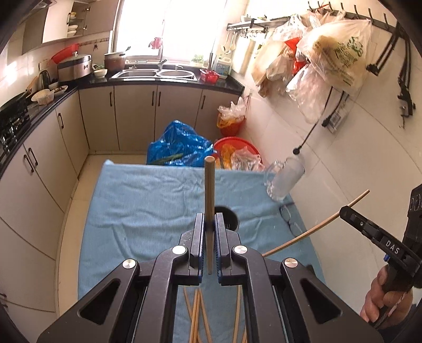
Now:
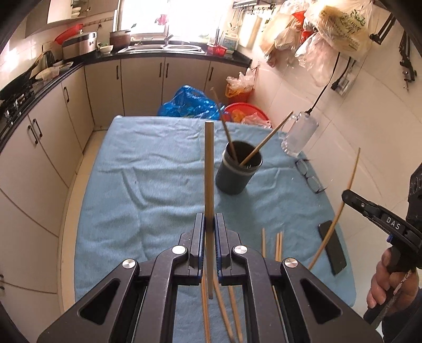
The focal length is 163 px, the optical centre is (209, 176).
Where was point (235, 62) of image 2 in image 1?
[227, 89]
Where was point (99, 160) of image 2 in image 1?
[91, 213]
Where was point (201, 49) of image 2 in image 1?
[194, 76]
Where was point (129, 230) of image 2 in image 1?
hidden
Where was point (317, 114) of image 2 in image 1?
[307, 151]
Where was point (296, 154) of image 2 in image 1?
[281, 198]
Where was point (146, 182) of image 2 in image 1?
[134, 239]
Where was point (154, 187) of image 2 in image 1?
[142, 244]
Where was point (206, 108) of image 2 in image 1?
[194, 149]
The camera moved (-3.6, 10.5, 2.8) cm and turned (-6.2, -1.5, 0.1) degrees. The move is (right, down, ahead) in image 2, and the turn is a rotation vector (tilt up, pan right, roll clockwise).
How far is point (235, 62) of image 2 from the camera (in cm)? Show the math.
In image 1: (227, 89)
Lens distortion: too large to triangulate
Estimated depth ≈ 111.0 cm
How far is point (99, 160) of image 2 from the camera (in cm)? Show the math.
In image 1: (91, 213)
Lens distortion: too large to triangulate
Estimated depth ≈ 34.4 cm
